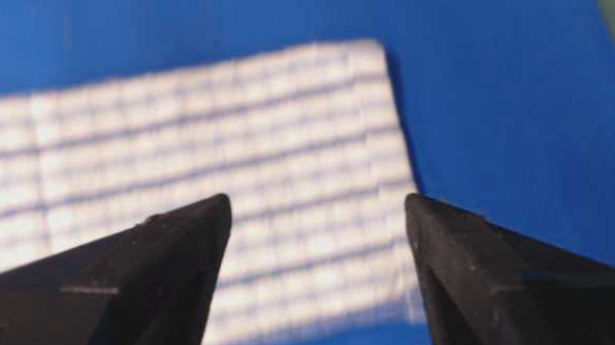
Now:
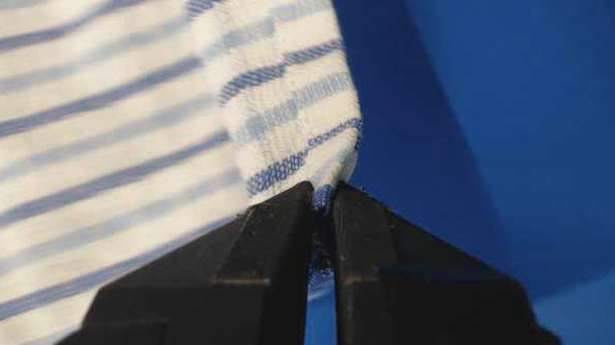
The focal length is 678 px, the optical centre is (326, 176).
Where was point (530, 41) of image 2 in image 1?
[471, 155]
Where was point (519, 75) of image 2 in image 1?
[460, 180]
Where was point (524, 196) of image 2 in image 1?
hidden
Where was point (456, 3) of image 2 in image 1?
[418, 124]
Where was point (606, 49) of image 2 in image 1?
[527, 166]
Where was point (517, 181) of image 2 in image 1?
hidden
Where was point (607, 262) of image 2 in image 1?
hidden
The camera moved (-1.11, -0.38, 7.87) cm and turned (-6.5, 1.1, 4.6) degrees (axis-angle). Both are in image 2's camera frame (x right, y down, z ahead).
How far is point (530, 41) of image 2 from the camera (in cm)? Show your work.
Match in image 1: (471, 155)
Lens distortion: small
Without the rotation = (471, 155) rotated by (6.5, -1.1, -4.6) degrees = (454, 67)
Shift in x = 454 − 530 = -76 px
Pixels from centre = 454 − 326 = 128 px
Depth = (focal length × move right − pixels from centre × move ahead) / shift = (678 × (-1.11) − 128 × 7.87) / (-76) = (-752.58 − 1007.36) / (-76) = -1759.94 / (-76) = 23.2 cm
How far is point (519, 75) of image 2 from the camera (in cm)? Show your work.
Match in image 1: (460, 180)
Lens distortion: small
Without the rotation = (460, 180) rotated by (6.5, -1.1, -4.6) degrees = (444, 93)
Shift in x = 444 − 519 = -75 px
Pixels from centre = 444 − 326 = 118 px
Depth = (focal length × move right − pixels from centre × move ahead) / shift = (678 × (-1.11) − 118 × 7.87) / (-75) = (-752.58 − 928.66) / (-75) = -1681.24 / (-75) = 22.4 cm
